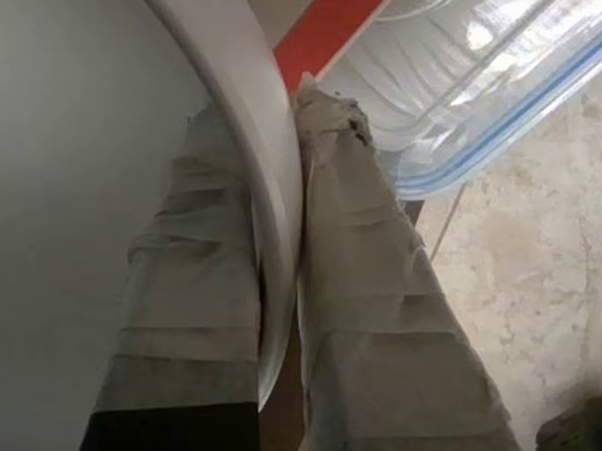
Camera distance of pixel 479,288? Pixel 479,288 lies at roughly 29.0 inches from the camera.
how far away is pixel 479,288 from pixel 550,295 The distance of pixel 550,295 from pixel 479,288 is about 2.4 inches.
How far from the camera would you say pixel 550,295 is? Pixel 550,295 is at a depth of 28.1 inches.
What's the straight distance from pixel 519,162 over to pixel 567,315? Pixel 567,315 lies at a distance from pixel 519,162 of about 6.0 inches.
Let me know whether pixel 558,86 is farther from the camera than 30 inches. No.
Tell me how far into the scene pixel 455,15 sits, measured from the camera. In camera coordinates, pixel 455,15 has a depth of 12.8 inches.
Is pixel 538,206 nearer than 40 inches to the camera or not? Yes.
